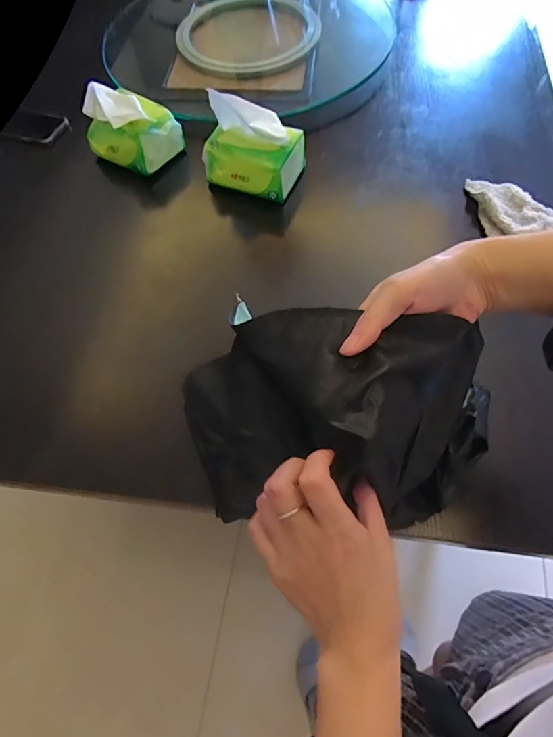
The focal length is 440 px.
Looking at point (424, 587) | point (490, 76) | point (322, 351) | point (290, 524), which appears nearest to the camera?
point (290, 524)

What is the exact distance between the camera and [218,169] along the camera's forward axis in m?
0.689

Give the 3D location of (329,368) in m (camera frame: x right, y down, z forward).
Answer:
(0.035, 0.000, 0.294)

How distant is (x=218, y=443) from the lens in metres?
0.448

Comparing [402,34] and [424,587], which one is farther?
[424,587]

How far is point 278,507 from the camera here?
27.2 cm

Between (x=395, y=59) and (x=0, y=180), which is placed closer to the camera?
(x=0, y=180)

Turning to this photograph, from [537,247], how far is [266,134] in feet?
1.578

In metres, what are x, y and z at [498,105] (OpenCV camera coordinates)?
(0.407, -0.481, 0.812)

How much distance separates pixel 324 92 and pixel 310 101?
0.082 metres

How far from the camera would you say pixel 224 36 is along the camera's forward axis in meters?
1.035

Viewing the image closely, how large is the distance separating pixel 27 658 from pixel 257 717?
2.176 ft

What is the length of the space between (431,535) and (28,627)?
132.2 centimetres

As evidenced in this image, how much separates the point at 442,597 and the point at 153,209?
1089 millimetres

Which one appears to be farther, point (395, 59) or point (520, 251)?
point (395, 59)

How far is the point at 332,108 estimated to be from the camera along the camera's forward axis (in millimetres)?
849

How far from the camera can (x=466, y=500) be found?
1.601 ft

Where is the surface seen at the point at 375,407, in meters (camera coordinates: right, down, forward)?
(0.063, 0.025, 0.282)

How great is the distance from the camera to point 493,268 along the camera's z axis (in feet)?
0.983

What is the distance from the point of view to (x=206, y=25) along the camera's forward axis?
3.367 feet

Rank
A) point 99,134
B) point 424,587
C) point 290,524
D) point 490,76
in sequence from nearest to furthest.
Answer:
point 290,524, point 99,134, point 490,76, point 424,587

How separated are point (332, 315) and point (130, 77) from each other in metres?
1.647

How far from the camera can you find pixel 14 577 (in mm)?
1304
